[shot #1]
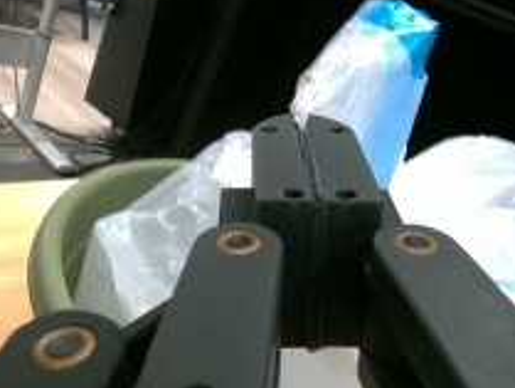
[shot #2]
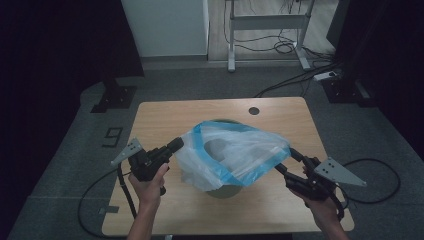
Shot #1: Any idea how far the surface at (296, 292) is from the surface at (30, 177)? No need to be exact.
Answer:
Approx. 1.9 meters.
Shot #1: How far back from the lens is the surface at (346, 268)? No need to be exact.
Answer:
Approx. 0.1 meters.
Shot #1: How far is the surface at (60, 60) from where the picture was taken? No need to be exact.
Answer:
Approx. 3.0 meters.
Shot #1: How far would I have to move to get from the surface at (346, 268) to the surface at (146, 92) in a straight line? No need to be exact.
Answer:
Approx. 1.9 meters.
